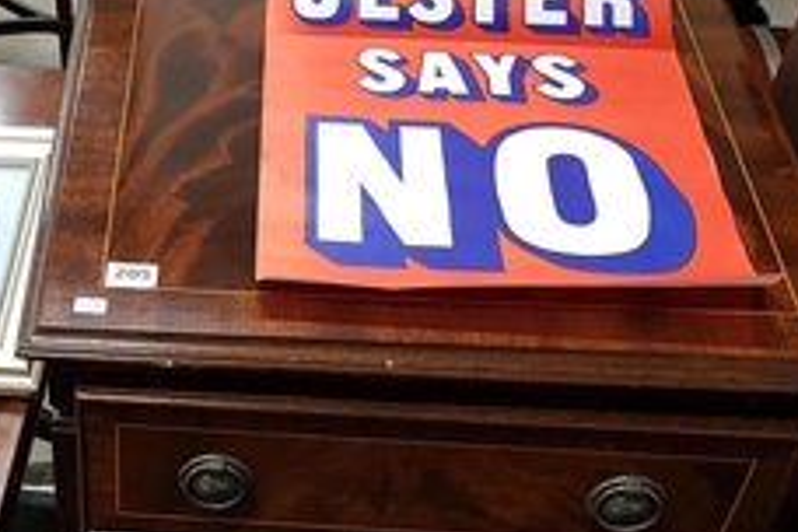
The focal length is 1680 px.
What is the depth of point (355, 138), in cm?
117.5
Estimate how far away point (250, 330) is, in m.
1.098
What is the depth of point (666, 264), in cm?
109.4
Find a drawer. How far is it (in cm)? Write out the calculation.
Pixel: (442, 477)
Endpoints: (85, 463), (785, 491)
Span in pixels = √((785 - 85)² + (491 - 463)²) = 701 px
Real span ≈ 49.0 cm
Distance = focal length · real span / span in pixels = 1680 · 49.0 / 701 = 117.4 cm
